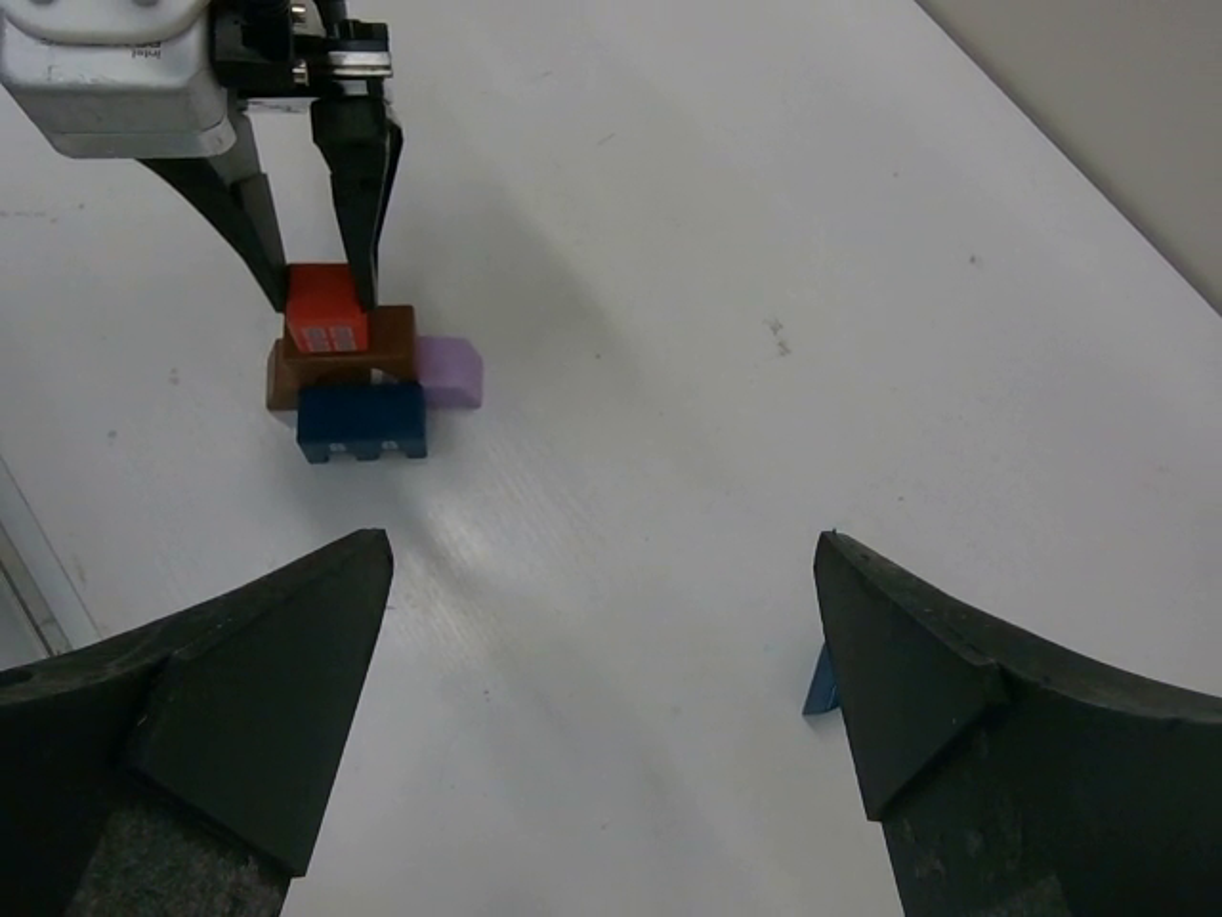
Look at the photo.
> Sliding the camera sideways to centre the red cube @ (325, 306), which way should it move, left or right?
left
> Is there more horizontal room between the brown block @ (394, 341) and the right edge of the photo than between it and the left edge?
yes
